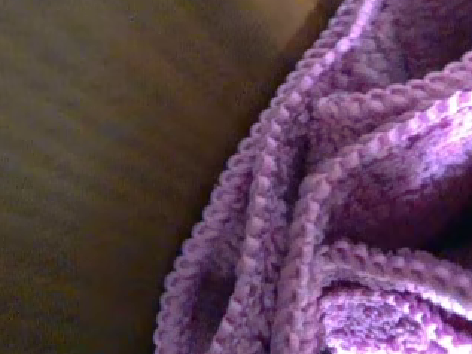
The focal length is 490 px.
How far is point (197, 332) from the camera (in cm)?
7.7
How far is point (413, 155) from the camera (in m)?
0.07
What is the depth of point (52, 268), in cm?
6.1
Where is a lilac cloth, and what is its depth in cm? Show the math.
Location: (444, 192)
Endpoints: (320, 39), (463, 353)
Size in pixels = √((463 − 320)² + (353 − 39)²) = 345 px
Actual size ≈ 6.3 cm
Depth = focal length × actual size ÷ size in pixels = 490 × 6.3 ÷ 345 = 8.9 cm
